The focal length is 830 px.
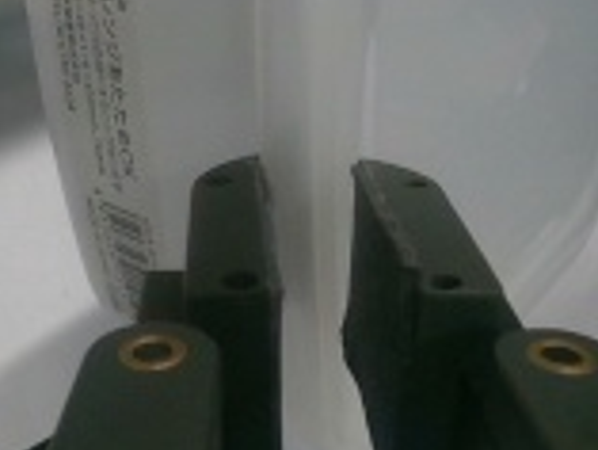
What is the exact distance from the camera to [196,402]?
6.9cm

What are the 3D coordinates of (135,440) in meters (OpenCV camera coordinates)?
(-0.013, 0.017, 0.064)

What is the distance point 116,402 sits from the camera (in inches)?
2.71

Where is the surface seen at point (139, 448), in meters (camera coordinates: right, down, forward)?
(-0.013, 0.017, 0.064)

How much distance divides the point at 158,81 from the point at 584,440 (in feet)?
0.33

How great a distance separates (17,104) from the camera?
0.24 m

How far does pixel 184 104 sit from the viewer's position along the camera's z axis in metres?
0.14

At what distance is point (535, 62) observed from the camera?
0.18m

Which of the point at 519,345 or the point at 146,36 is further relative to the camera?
the point at 146,36

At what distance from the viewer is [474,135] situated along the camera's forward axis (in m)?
0.18

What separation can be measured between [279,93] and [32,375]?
0.371ft

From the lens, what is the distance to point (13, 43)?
26.1 cm

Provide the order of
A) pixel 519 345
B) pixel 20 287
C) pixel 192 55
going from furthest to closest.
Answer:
pixel 20 287
pixel 192 55
pixel 519 345

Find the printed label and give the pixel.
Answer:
[104, 97]

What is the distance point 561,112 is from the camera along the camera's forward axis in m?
0.19

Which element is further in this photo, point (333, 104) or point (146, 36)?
point (146, 36)

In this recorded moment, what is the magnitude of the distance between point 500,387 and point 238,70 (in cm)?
7.2
